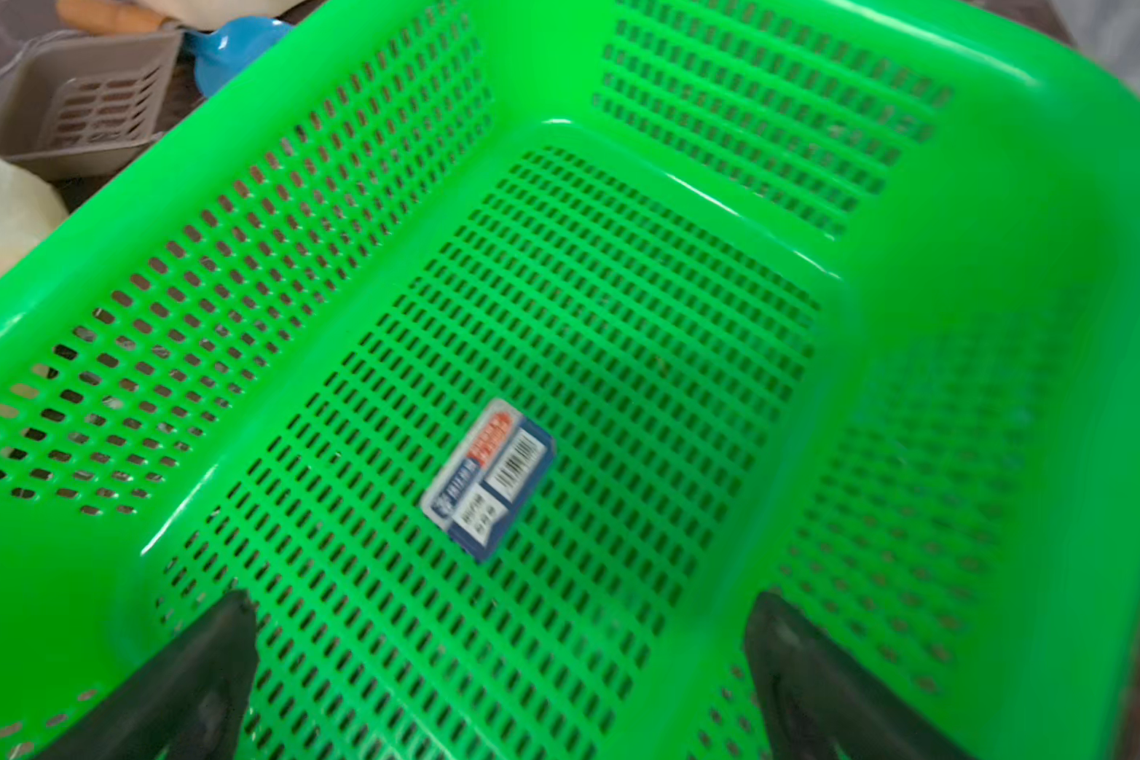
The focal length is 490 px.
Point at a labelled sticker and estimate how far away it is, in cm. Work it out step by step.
Position in the image: (476, 498)
Edges: (452, 453), (524, 504)
Span in pixels = √((524 - 452)² + (504 - 453)²) = 88 px
Physical span ≈ 3.6 cm
Depth = focal length × physical span / span in pixels = 490 × 3.6 / 88 = 20.0 cm
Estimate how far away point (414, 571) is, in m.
0.193
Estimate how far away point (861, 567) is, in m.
0.148
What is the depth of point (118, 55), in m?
0.305
